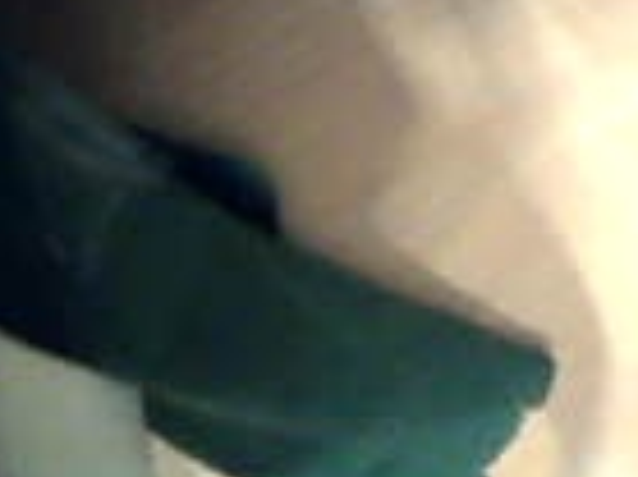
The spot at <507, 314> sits 53 millimetres from the camera.
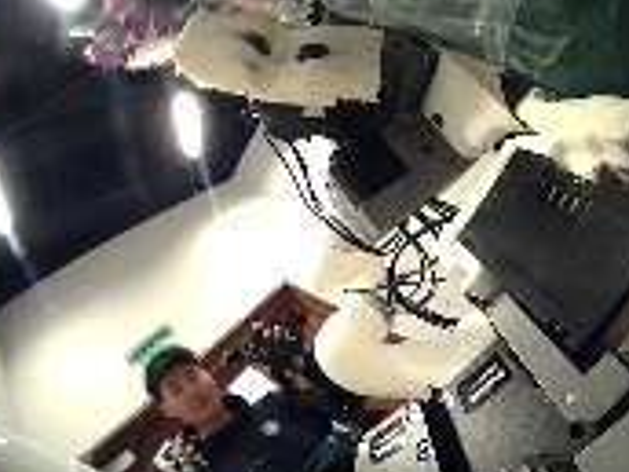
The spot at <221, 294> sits 1647 millimetres from the camera.
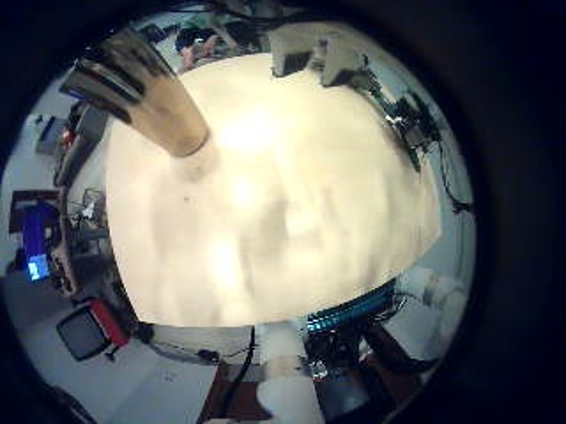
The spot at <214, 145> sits 235 millimetres from the camera.
